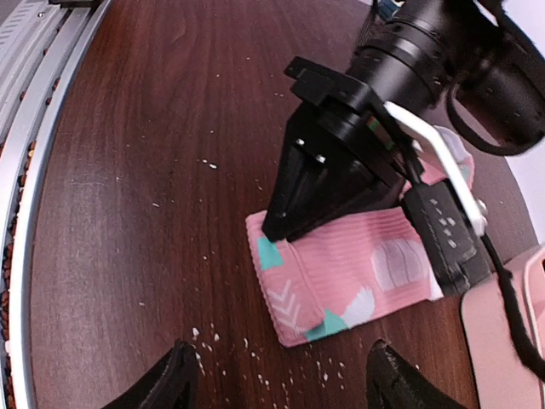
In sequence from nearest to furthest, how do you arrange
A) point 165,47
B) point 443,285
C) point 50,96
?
1. point 443,285
2. point 50,96
3. point 165,47

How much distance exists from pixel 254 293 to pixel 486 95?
195mm

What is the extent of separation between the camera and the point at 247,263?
0.610 feet

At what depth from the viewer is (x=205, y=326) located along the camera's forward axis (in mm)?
159

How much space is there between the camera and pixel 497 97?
132 mm

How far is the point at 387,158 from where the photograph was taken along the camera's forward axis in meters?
0.148

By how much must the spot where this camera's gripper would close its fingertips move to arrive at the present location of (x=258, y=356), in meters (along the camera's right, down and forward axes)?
(-0.013, 0.041, 0.069)

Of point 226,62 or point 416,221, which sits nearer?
point 416,221

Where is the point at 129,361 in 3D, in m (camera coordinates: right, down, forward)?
(-0.084, 0.091, 0.133)

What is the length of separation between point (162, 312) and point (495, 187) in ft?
1.612

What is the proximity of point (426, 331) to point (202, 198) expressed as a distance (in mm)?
217

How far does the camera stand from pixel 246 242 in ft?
0.631

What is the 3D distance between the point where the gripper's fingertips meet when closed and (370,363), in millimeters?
32

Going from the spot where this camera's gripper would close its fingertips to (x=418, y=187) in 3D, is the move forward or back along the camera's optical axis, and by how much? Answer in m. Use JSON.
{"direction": "forward", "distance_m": 0.029}

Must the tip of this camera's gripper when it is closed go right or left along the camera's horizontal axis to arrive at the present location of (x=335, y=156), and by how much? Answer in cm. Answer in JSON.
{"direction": "right", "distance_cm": 2.8}

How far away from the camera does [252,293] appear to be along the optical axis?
0.178m

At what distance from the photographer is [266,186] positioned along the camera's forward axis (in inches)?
8.57

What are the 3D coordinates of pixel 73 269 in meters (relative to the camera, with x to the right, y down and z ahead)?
(-0.123, 0.040, 0.141)

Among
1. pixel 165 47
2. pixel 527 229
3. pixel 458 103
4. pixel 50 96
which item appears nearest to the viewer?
pixel 50 96

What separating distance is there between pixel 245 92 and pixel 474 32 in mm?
196

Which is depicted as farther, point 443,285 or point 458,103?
point 458,103

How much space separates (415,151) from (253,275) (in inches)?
4.94

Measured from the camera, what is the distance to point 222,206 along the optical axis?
19.7 cm

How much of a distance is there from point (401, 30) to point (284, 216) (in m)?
0.133

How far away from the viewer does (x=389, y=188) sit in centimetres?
16.7

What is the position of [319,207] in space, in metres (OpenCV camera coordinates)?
(0.024, 0.003, 0.160)
